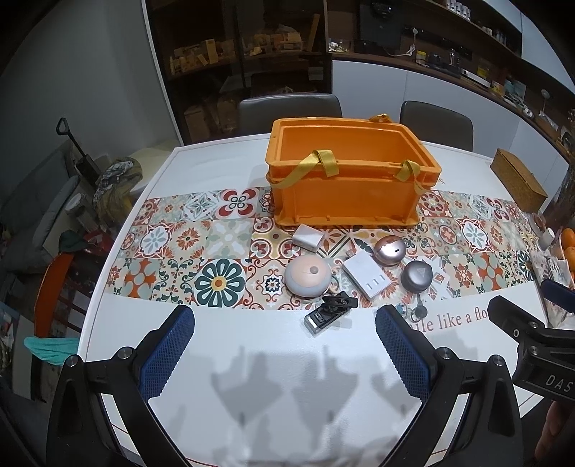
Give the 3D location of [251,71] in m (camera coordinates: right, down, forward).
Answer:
(-0.246, -1.251, 1.227)

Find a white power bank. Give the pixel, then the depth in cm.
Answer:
(367, 275), 32.9 cm

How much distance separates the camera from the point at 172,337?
0.08m

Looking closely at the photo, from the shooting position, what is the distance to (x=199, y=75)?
41.86 inches

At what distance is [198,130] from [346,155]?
1.06 metres

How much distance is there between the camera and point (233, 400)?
0.806 feet

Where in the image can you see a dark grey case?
(417, 275)

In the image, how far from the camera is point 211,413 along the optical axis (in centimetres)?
23.2

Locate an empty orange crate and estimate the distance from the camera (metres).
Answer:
[345,187], 0.337 metres

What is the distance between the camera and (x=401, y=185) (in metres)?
0.32

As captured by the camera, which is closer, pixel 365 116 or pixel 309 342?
pixel 309 342

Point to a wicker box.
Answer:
[519, 180]

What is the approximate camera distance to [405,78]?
2.426 feet

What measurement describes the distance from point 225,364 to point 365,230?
1.108 feet

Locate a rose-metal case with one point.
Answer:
(390, 250)

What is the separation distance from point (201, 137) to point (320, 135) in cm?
104.1

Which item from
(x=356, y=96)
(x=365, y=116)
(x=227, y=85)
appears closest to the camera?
(x=356, y=96)

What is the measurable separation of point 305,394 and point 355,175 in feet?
1.06

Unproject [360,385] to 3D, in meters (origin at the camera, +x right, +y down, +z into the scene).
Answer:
(0.104, 0.194, 0.246)

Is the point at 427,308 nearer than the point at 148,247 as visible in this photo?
Yes

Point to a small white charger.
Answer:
(307, 235)

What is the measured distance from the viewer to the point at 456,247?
360 millimetres

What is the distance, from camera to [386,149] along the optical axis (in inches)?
17.24
